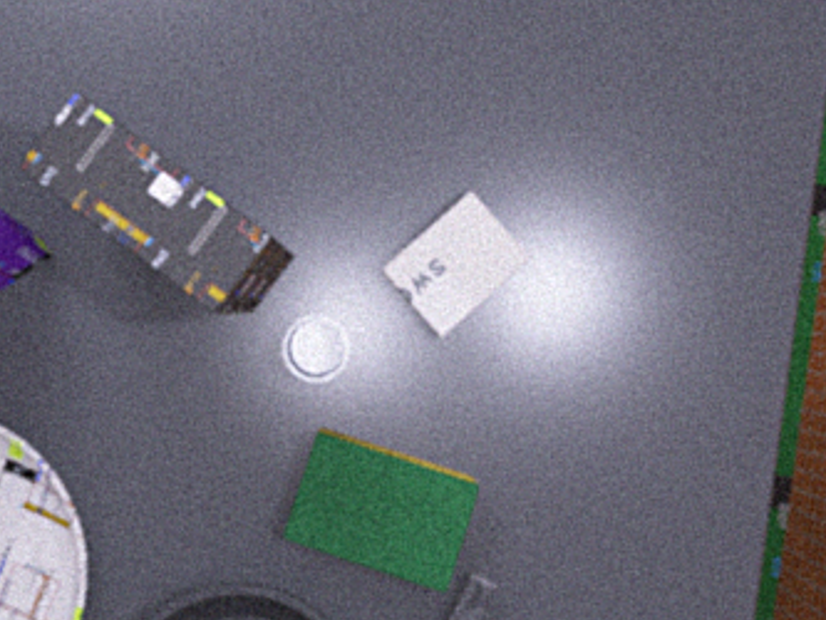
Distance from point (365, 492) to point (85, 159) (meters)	0.23
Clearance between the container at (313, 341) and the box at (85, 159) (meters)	0.02
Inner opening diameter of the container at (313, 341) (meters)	0.03
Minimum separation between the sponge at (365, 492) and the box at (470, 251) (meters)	0.06
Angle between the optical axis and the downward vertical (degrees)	3
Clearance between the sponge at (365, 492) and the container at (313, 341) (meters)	0.03
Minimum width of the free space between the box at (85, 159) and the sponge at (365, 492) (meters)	0.07
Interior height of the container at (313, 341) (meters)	0.03
